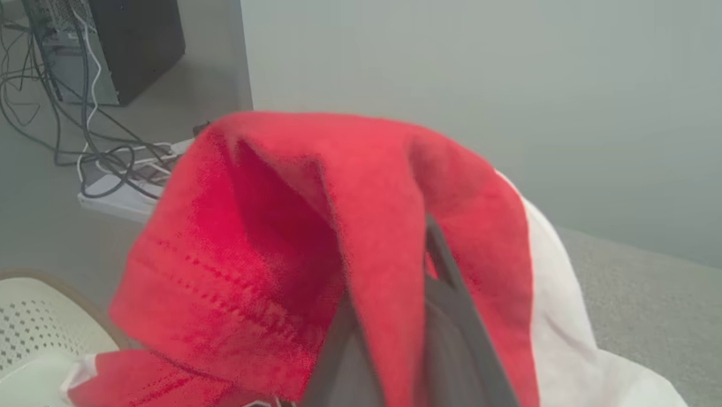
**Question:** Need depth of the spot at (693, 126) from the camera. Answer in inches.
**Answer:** 18.6 in

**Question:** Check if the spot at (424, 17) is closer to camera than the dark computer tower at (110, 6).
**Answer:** Yes

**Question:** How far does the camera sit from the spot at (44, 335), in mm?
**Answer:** 655 mm

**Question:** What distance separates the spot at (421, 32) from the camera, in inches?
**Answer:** 21.1 in

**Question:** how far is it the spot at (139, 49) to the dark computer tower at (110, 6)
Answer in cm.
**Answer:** 17.6 cm

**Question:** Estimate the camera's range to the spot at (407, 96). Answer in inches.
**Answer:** 23.6 in

